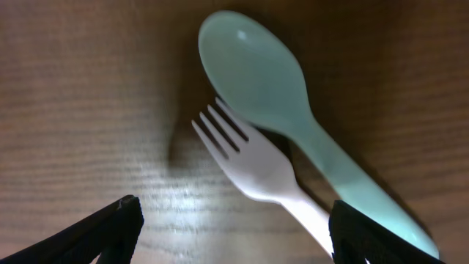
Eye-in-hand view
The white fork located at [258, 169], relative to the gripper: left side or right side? Right, no doubt.
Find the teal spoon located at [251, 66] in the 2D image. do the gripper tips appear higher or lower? The gripper tips are lower in the 2D image.
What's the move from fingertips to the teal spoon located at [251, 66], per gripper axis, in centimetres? You'd move 0.8 centimeters right, 5.4 centimeters up and 2.9 centimeters forward.
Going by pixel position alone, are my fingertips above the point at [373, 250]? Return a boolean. True.
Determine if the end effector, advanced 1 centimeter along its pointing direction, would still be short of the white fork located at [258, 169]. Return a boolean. True
